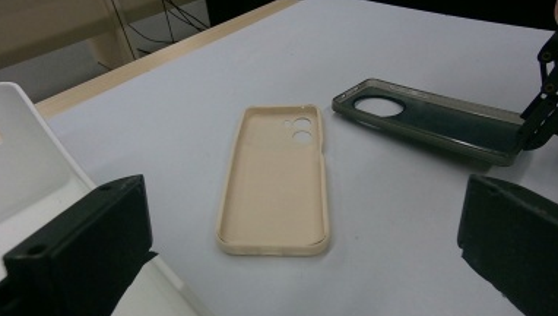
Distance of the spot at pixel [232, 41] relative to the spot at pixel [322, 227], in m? Roughly 0.363 m in a straight line.
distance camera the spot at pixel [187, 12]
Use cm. Estimated at 174.2 cm.
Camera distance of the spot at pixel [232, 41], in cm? It's roughly 49.4 cm from the lens.
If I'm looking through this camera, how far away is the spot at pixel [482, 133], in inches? Depth: 11.0 in.
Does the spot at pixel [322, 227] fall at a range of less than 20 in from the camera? Yes.
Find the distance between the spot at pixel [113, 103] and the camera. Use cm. Estimated at 38.0 cm.
